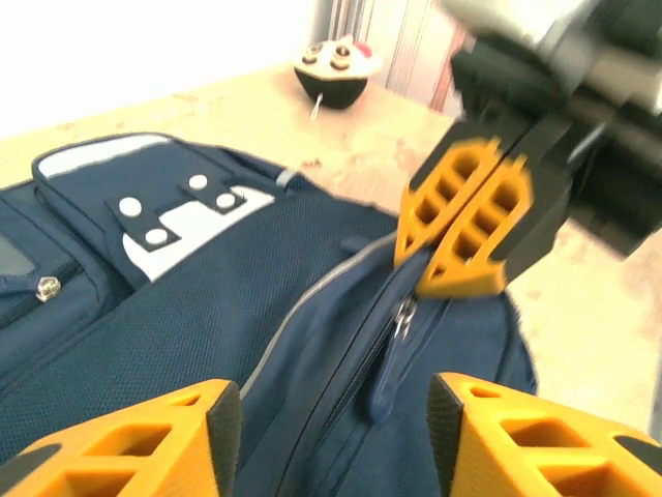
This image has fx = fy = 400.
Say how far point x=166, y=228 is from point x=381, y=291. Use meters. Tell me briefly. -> Measured point to point, point x=166, y=228 and point x=381, y=291 are 0.193 meters apart.
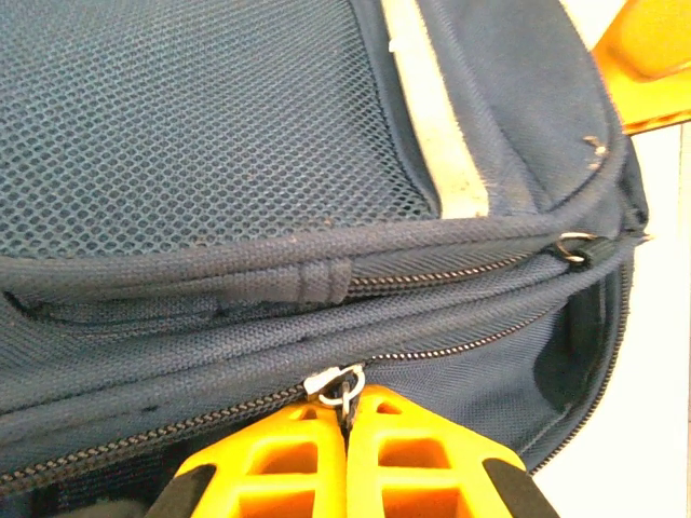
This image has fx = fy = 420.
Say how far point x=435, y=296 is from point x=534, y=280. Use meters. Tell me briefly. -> Measured point to point, point x=435, y=296 and point x=534, y=280 are 0.027 meters apart.
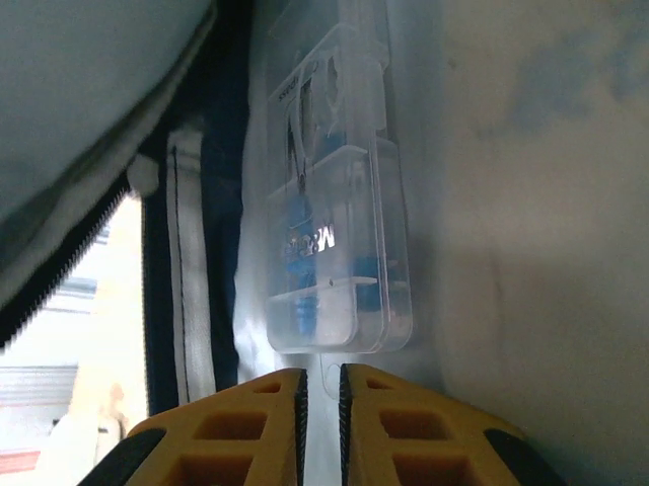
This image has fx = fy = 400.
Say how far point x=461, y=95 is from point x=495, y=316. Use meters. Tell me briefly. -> Measured point to point, point x=461, y=95 and point x=495, y=316 are 0.047 meters apart.
